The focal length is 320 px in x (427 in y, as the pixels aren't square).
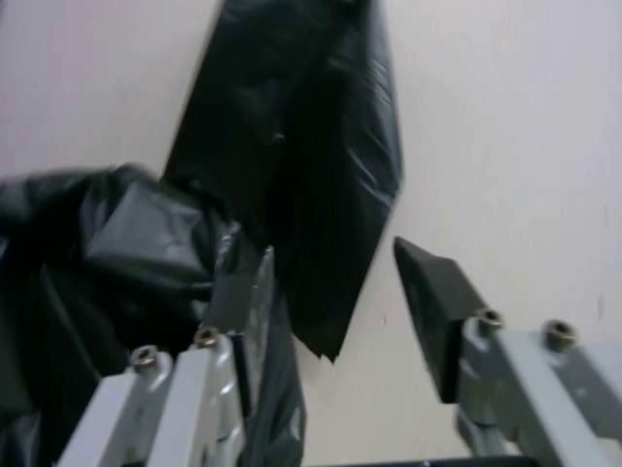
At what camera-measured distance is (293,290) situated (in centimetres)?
42.2

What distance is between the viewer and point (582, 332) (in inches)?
14.60

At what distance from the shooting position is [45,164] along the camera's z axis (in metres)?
0.563

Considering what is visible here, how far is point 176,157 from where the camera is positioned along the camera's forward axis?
0.393 metres

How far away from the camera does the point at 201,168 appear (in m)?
0.401
